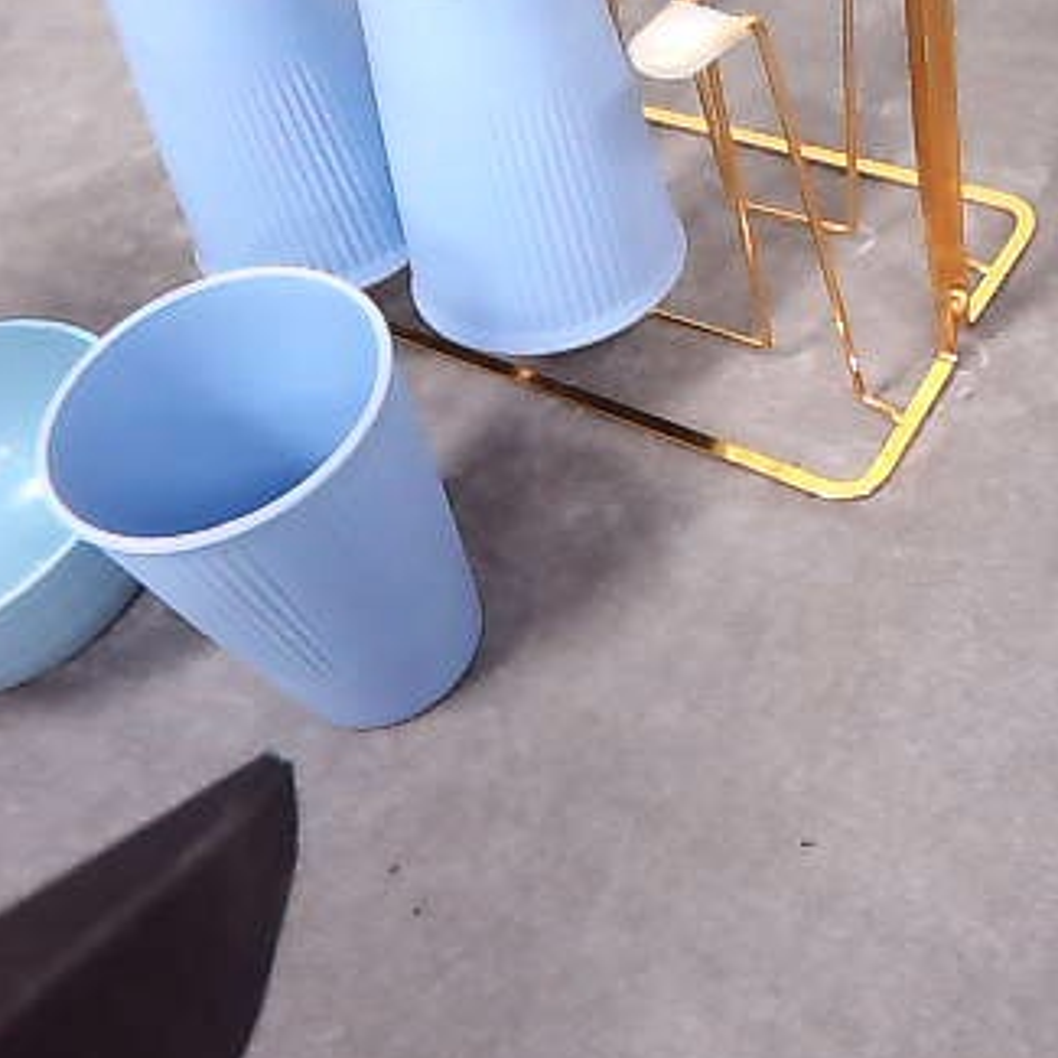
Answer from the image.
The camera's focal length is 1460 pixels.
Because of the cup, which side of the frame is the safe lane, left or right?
right
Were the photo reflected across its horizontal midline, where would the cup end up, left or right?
left
